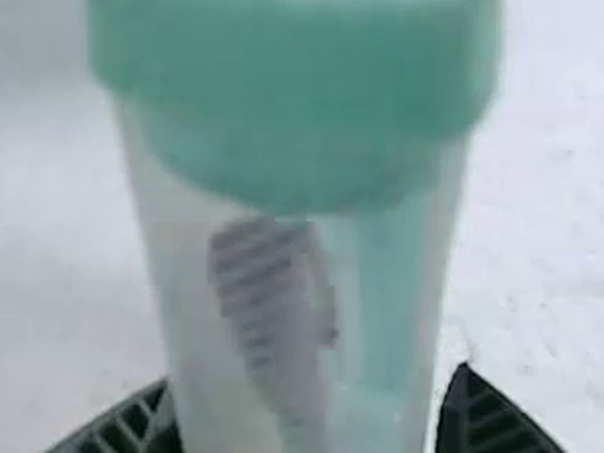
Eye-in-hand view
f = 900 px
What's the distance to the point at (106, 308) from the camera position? 13in or so.
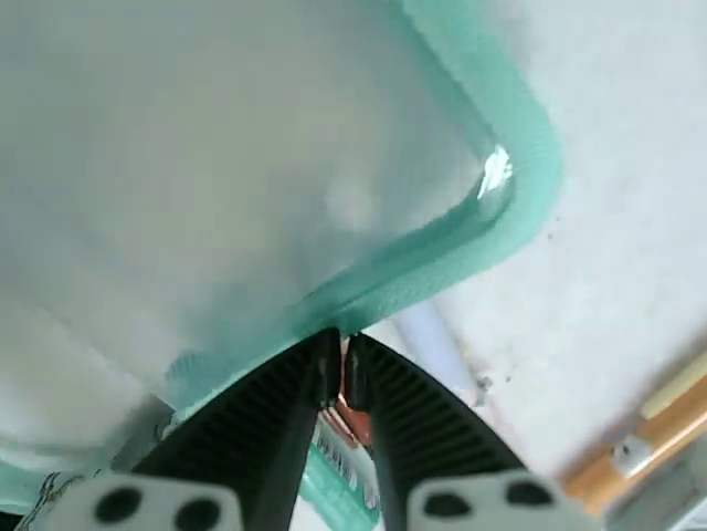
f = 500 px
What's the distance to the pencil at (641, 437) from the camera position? 6in or so.
